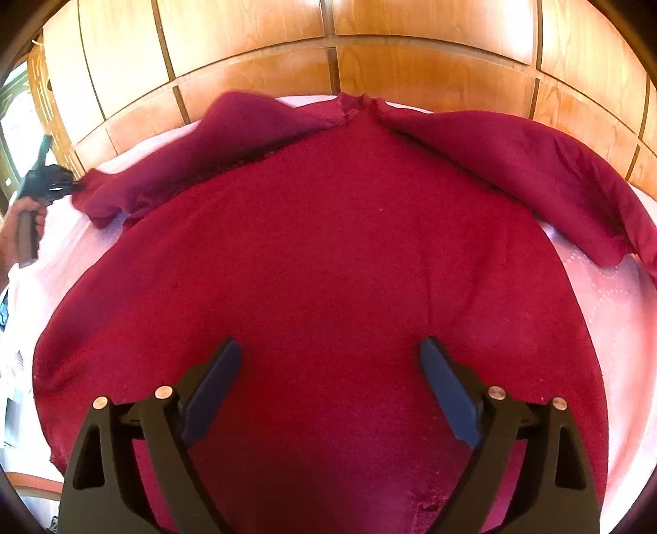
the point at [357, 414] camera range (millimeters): 89
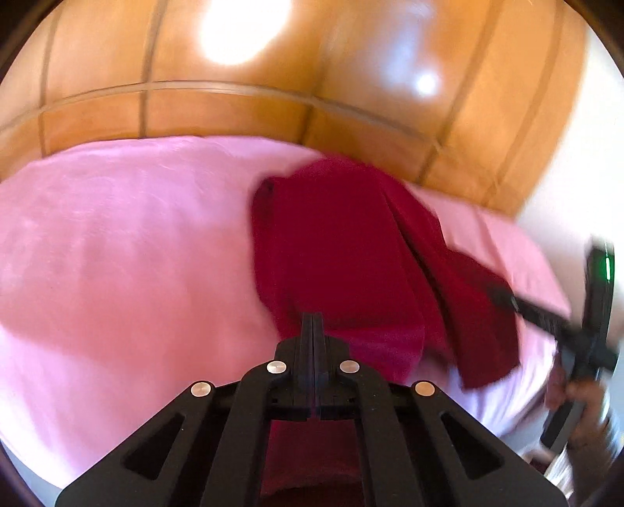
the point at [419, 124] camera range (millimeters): 516
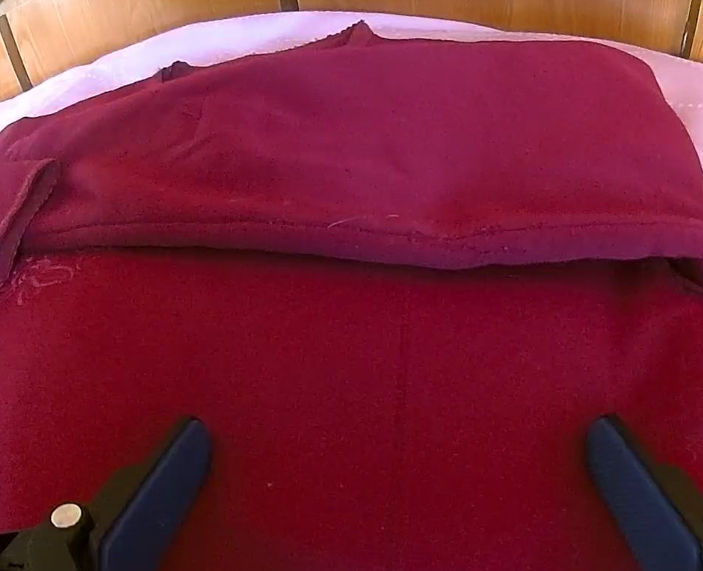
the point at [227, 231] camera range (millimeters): 157
